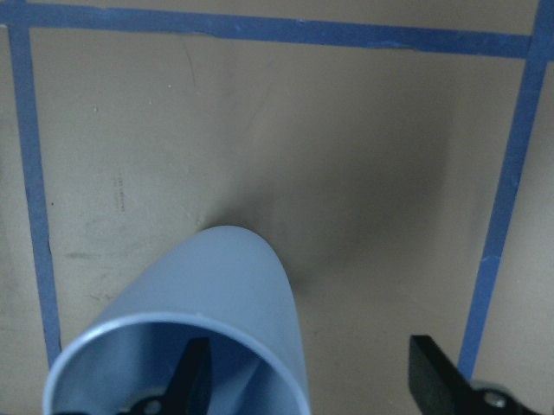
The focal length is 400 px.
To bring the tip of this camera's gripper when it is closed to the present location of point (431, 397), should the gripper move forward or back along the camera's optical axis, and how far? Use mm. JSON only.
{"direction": "back", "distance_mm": 32}

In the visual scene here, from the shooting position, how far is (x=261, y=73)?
0.184 metres

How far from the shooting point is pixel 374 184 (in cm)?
19.7

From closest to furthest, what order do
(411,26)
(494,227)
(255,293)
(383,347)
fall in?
(255,293)
(411,26)
(494,227)
(383,347)

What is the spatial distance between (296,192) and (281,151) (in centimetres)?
2.2

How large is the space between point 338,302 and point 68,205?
0.150m

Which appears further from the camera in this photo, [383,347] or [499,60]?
[383,347]

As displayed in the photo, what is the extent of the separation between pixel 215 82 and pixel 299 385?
0.135 metres

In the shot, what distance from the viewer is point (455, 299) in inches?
8.44

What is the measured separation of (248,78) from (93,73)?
0.239 feet

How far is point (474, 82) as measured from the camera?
18.1 cm

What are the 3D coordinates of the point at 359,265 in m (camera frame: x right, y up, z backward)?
(0.042, -0.031, -0.211)

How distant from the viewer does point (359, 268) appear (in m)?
0.211

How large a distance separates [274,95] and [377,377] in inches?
6.57

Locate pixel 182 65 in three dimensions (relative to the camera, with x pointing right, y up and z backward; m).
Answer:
(-0.044, 0.065, -0.184)

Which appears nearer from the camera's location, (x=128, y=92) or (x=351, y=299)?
(x=128, y=92)

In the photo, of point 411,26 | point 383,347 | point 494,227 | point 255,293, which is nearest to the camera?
point 255,293

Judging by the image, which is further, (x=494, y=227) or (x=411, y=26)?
(x=494, y=227)

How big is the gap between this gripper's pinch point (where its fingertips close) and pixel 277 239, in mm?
64

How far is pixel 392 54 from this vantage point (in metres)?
0.179

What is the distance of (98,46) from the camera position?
183mm

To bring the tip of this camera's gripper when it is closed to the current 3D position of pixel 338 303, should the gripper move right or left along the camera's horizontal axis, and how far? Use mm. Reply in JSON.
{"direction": "right", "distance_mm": 21}

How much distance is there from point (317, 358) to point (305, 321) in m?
0.025

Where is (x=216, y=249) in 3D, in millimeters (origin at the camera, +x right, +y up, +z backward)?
(-25, -17, -164)

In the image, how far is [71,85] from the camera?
18.9 centimetres

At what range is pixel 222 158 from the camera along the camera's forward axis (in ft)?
0.644

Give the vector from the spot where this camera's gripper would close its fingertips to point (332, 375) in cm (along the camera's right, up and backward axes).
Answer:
(1.9, -3.9, -7.2)
